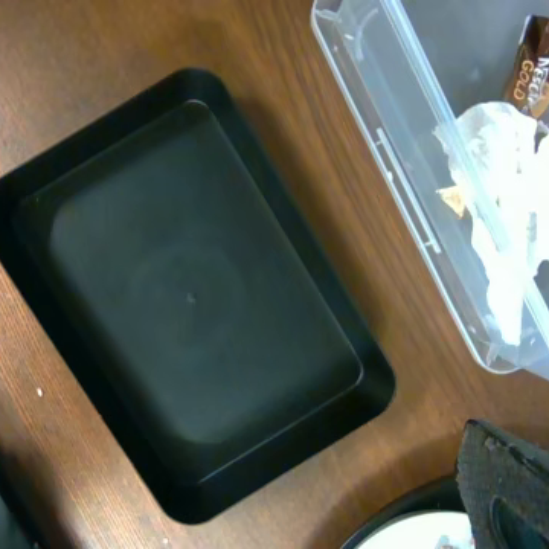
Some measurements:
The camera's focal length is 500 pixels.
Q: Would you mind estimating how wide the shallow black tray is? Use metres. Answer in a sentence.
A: My estimate is 0.196 m.
